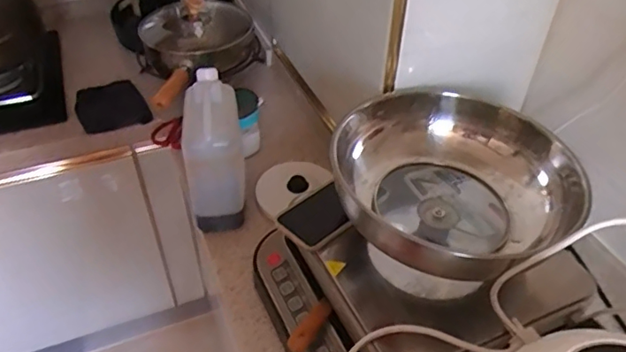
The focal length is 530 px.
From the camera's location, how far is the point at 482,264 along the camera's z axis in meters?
0.56

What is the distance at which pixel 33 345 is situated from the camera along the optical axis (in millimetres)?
1227

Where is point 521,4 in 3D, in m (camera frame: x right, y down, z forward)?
(0.270, -0.222, 0.687)

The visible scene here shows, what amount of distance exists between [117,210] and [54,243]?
14.4cm

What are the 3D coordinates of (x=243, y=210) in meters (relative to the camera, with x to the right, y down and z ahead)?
(-0.109, 0.055, 0.828)

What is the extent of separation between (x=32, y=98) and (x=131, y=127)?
0.20 metres

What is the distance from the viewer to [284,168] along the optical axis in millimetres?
899

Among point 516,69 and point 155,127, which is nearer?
point 516,69

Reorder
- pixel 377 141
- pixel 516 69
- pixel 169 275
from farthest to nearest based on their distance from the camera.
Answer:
pixel 169 275, pixel 516 69, pixel 377 141

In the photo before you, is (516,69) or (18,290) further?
(18,290)

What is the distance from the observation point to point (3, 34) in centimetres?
90.7

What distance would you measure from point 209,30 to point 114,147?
0.981ft

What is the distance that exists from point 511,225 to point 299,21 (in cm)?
76.8

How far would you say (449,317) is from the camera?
0.68m

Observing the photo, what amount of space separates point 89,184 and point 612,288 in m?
0.95

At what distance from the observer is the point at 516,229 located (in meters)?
0.65

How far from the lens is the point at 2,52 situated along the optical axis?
2.997 feet

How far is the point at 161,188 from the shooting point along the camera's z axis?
3.807 ft

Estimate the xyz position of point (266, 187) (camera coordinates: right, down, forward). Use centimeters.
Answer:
(-7.7, 2.0, 87.9)

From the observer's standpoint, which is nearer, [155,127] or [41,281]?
[155,127]

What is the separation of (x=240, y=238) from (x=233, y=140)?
0.555 ft

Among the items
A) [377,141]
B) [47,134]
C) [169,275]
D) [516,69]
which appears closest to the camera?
[377,141]

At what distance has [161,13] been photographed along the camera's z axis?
1022mm
